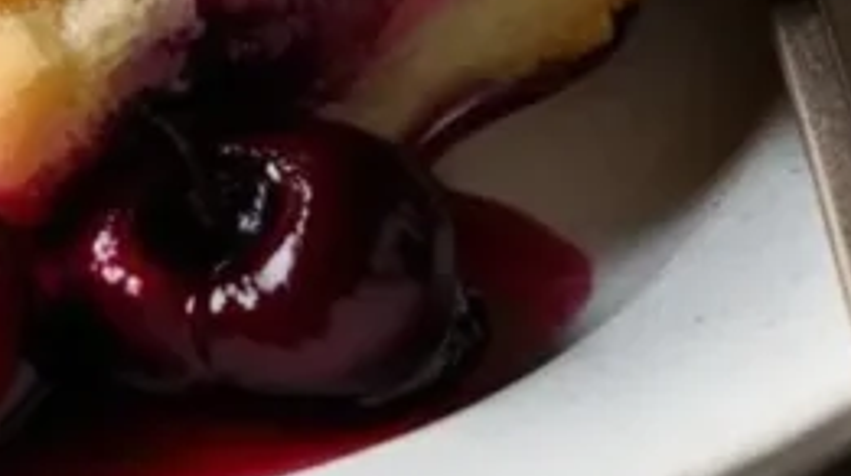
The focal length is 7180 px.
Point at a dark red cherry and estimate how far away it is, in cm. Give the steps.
Position in the image: (272, 265)
Edges: (66, 236), (477, 311)
Span in pixels = √((477 − 66)² + (311 − 236)²) = 418 px
Real span ≈ 2.8 cm
Depth = focal length × real span / span in pixels = 7180 × 2.8 / 418 = 48.1 cm
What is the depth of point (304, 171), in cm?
47.8
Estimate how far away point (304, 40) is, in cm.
49.6
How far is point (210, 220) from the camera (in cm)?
48.1
